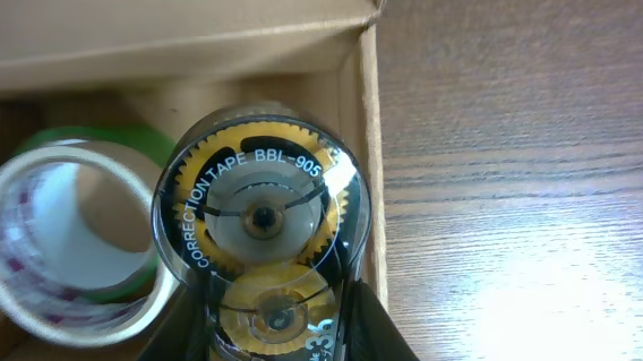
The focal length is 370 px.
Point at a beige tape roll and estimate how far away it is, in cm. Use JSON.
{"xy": [45, 263], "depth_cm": 18.9}
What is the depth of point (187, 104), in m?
0.21
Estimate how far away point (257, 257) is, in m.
0.09
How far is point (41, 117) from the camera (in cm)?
22.4
